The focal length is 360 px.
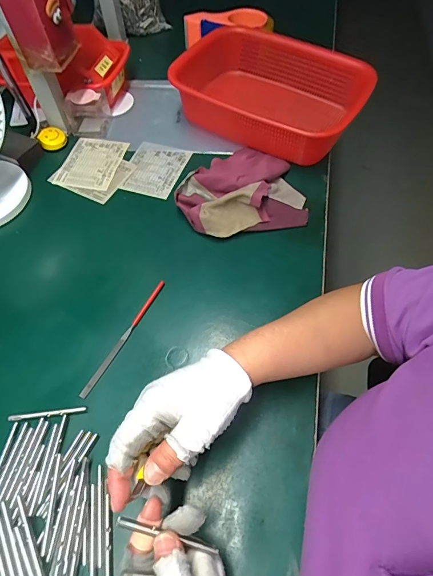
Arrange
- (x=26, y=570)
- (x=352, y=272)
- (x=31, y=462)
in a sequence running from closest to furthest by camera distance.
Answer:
(x=26, y=570) → (x=31, y=462) → (x=352, y=272)

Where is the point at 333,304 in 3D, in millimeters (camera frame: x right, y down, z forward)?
(119, 17, 369)

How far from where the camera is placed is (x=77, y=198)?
21.39 inches

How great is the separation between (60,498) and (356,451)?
0.261m

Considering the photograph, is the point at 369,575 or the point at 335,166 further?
the point at 335,166

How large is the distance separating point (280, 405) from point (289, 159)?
376 millimetres

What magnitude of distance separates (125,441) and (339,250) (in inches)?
71.96

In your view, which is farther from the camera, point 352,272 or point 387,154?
point 352,272

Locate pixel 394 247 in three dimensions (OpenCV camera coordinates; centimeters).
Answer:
(92.3, -21.2, 188.9)

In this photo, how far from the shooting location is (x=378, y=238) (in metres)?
1.860

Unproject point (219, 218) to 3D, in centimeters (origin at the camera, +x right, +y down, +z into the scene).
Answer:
(0.3, -9.3, 48.2)

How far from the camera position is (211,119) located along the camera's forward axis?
56.5 cm

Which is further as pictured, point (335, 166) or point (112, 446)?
point (335, 166)

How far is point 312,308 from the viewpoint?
363 mm

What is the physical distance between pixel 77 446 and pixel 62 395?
57mm

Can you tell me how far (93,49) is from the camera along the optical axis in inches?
25.55

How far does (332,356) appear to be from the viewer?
34.9cm

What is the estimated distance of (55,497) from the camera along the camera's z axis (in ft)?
1.081

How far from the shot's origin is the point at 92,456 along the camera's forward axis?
1.143 feet

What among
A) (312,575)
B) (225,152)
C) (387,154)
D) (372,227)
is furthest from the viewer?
(372,227)

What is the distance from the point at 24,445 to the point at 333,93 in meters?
0.666

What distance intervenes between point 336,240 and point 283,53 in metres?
1.363

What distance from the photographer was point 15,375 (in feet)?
1.297
